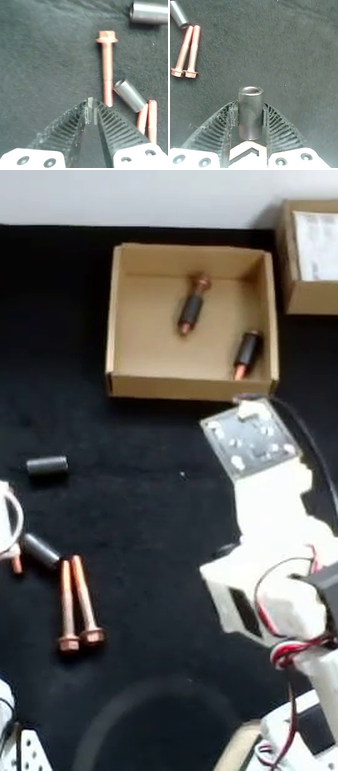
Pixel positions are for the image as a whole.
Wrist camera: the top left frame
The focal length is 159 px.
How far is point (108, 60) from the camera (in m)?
0.15
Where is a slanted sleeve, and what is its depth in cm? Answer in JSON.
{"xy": [129, 95], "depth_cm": 15.0}
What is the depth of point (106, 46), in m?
0.14
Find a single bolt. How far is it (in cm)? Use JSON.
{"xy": [106, 66], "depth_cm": 14.8}
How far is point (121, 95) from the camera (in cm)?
15.4
